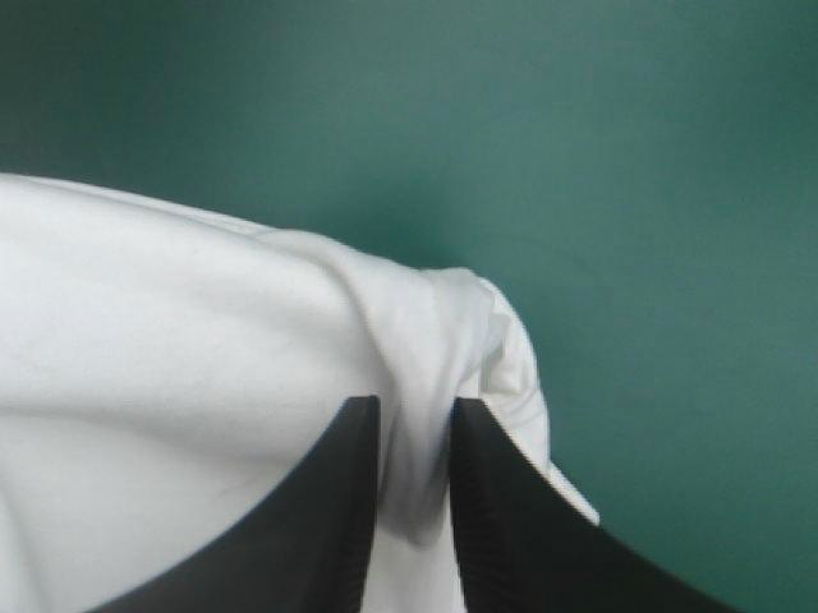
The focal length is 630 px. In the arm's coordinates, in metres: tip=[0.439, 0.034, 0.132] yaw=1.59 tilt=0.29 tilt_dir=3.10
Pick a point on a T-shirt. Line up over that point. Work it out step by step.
T-shirt: pixel (193, 346)
Spot straight below the gripper: (414, 443)
Offset right in the image ≈ -0.050 m
Offset up in the image ≈ 0.013 m
Image right, in the arm's axes = (cos(yaw), sin(yaw)) = (cos(1.59), sin(1.59)) = (-0.019, 1.000)
Image up, in the arm's axes = (-sin(yaw), cos(yaw)) = (-1.000, -0.019)
Move = offset right · image right + offset up · image up = -0.050 · (-0.019, 1.000) + 0.013 · (-1.000, -0.019) = (-0.012, -0.050) m
Target = tip + move = (0.439, 0.034) + (-0.012, -0.050) = (0.427, -0.016) m
Length of the move = √((-0.012)² + (-0.050)²) = 0.051 m
Lined up before moving (within 0.02 m)? 0.051 ≥ 0.02, so no
